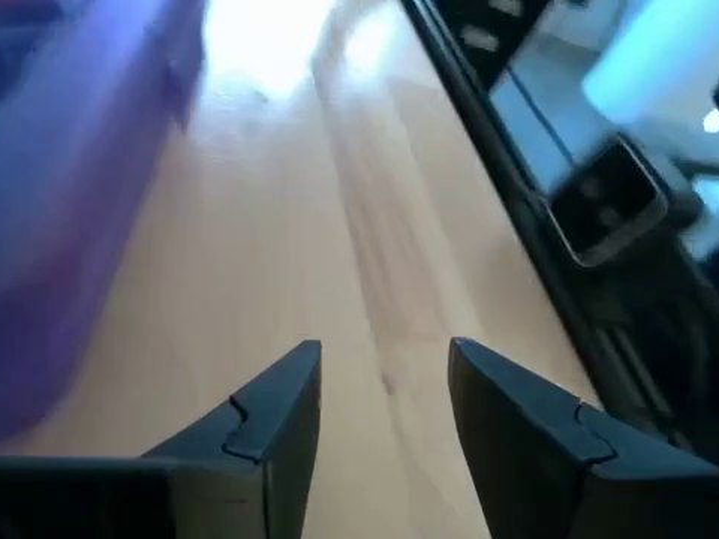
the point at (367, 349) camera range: 0.152 metres
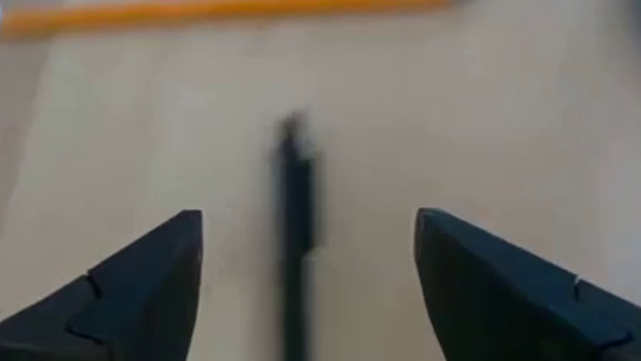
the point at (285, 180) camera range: 0.174 metres
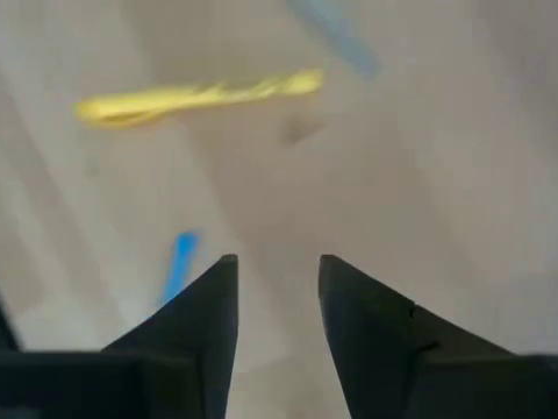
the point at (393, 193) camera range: 0.178 metres
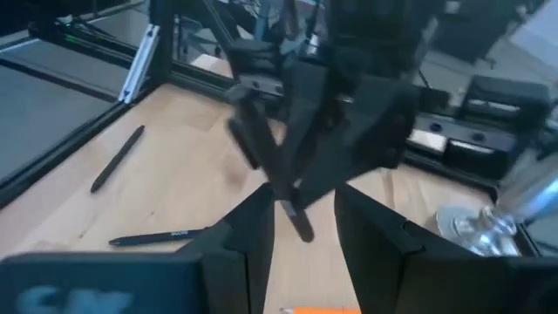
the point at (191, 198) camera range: 0.378 metres
